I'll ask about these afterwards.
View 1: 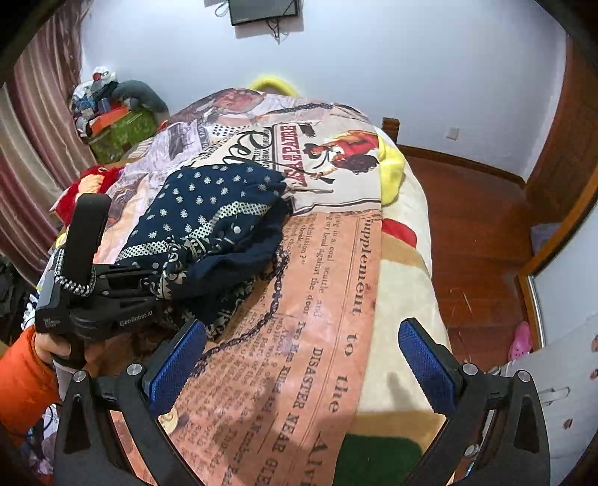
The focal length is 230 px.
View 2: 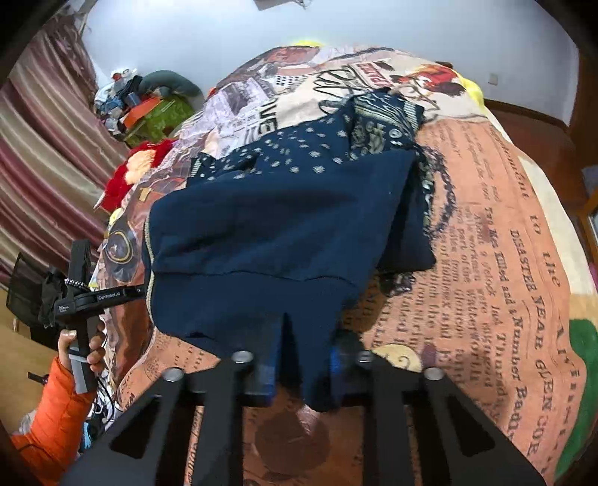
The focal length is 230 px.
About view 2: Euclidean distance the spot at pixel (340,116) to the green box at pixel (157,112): 160.2 centimetres
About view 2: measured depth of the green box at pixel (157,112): 113.8 centimetres
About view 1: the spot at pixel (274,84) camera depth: 115.5 centimetres
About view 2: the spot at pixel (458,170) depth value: 18.3 centimetres
